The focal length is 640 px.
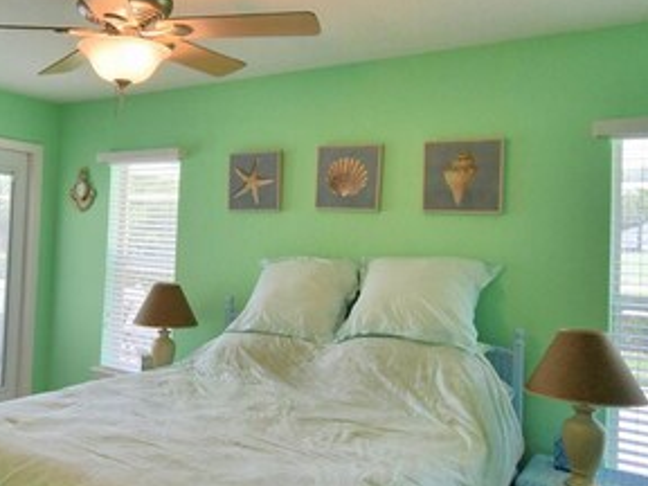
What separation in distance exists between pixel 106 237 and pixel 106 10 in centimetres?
287

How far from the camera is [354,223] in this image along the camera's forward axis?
12.1 ft

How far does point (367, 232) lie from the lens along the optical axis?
3.66 m

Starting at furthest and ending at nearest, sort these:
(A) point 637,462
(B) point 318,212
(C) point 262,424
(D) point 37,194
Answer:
(D) point 37,194 → (B) point 318,212 → (A) point 637,462 → (C) point 262,424

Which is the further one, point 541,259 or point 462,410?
point 541,259

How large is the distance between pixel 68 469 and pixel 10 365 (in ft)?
10.3

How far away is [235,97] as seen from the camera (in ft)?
13.2

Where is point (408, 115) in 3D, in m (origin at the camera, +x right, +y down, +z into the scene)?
(0.41, -0.68, 3.58)

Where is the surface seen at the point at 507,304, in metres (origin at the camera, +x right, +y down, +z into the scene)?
(0.82, 0.28, 3.34)

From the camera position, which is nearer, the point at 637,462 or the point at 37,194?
the point at 637,462

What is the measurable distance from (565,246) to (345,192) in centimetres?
109

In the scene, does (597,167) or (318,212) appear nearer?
(597,167)

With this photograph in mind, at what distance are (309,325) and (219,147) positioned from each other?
4.65ft

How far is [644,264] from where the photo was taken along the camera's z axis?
10.4ft

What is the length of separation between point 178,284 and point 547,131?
2.22 meters

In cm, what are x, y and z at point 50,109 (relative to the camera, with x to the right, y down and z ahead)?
(-209, -103, 458)

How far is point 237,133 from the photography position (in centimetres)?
401

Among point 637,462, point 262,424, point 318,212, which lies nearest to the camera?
point 262,424

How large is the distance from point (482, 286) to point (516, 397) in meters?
0.51

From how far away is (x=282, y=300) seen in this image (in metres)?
3.37

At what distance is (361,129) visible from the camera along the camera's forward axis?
3692 mm

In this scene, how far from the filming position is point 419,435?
7.89ft

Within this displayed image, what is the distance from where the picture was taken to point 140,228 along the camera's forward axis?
4357 millimetres
